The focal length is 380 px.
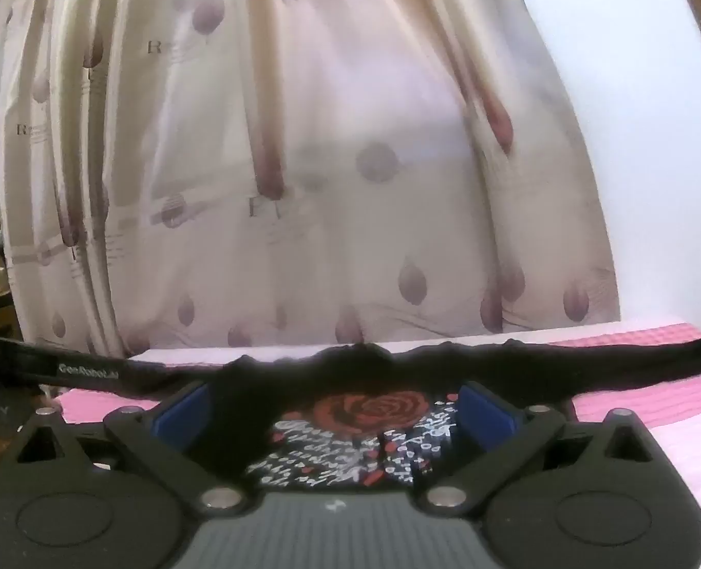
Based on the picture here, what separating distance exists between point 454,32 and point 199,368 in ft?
2.585

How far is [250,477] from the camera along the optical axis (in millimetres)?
336

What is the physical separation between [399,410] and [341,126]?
52.6cm

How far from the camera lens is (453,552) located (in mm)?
43

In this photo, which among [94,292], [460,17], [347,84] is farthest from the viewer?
[94,292]

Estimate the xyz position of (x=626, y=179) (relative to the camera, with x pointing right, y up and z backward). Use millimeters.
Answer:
(559, 213, -603)

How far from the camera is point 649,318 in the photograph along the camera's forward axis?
604 millimetres

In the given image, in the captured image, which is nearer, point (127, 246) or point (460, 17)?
point (460, 17)

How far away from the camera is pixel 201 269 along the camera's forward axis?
802 mm

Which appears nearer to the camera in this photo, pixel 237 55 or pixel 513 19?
pixel 513 19

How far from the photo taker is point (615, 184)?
0.609 m

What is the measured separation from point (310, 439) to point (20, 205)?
1102mm

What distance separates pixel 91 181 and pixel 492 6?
95.7 cm

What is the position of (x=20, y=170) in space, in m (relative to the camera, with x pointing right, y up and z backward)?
(-0.989, 0.359, -0.794)

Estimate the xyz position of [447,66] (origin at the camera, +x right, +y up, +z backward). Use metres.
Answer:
(0.187, 0.410, -0.620)

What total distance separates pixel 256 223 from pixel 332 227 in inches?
6.24

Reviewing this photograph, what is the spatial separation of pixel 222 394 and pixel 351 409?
0.716ft

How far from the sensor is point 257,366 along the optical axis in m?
0.630

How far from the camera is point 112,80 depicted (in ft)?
2.238

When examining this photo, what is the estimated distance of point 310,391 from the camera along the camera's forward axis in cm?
52.7

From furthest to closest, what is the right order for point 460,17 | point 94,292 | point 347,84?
1. point 94,292
2. point 347,84
3. point 460,17

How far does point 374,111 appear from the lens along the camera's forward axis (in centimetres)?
67.8

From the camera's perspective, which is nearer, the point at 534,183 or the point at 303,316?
the point at 534,183
